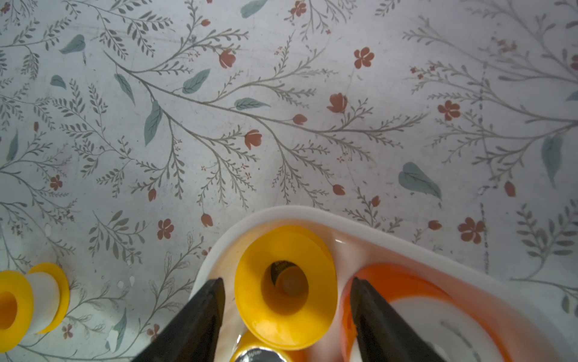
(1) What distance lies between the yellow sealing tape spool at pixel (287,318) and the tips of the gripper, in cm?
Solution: 2.8 centimetres
